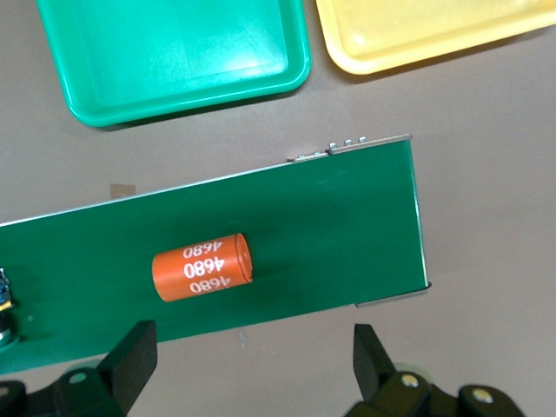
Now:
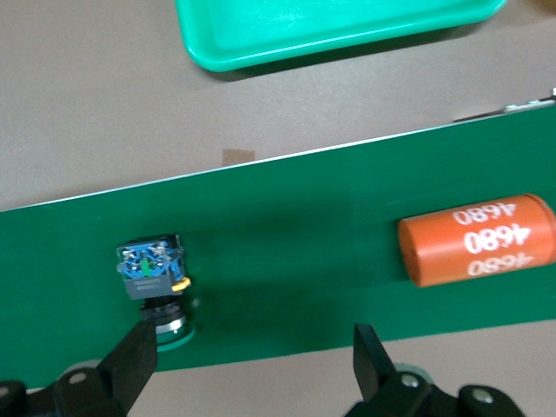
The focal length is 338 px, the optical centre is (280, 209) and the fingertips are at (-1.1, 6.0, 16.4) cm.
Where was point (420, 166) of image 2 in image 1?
[236, 201]
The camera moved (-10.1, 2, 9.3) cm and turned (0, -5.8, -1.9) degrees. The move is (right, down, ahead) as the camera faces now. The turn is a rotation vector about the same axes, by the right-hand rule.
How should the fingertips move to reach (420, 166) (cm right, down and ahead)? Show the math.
Match in image 1: (236, 201)
Lens distortion: small
With the camera's turn undone = (236, 201) rotated by (0, 5.8, 1.9) degrees = (271, 200)
Disparity in x = 271 - 420 = -149 px
Pixels from centre = 271 - 280 = -9 px
Depth = (focal length * move right - pixels from centre * move ahead) / disparity = (338 * (-10.1) - (-9) * 9.3) / (-149) = (-3413.8 - (-83.7)) / (-149) = -3330.1 / (-149) = 22.3 cm
Right of the camera = (x - centre x) * depth / focal length = (420 - 280) * 22.3 / 338 = 9.2 cm
Down from the camera = (y - centre y) * depth / focal length = (166 - 209) * 22.3 / 338 = -2.8 cm
Offset = (right, down, depth) - fingertips = (9.2, -2.8, 22.3) - (-1.1, 6.0, 16.4) = (10.3, -8.8, 5.9) cm
Would the fingertips close on that exact spot? no
